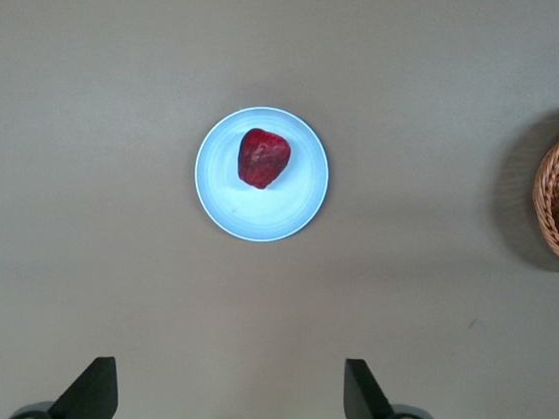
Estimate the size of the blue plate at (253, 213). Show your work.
Real size ≈ 20.0 cm
Opposite edges: (261, 107), (261, 240)
Size in pixels = 240 − 107 = 133 px
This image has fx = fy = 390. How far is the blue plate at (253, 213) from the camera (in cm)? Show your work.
Distance from the camera = focal length × real size ÷ size in pixels = 390 × 20.0 ÷ 133 = 58.6 cm
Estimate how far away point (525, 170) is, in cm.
57.4
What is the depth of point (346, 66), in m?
0.561
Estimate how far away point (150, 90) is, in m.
0.585
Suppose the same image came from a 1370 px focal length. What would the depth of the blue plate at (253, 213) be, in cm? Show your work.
Distance from the camera = focal length × real size ÷ size in pixels = 1370 × 20.0 ÷ 133 = 206.0 cm
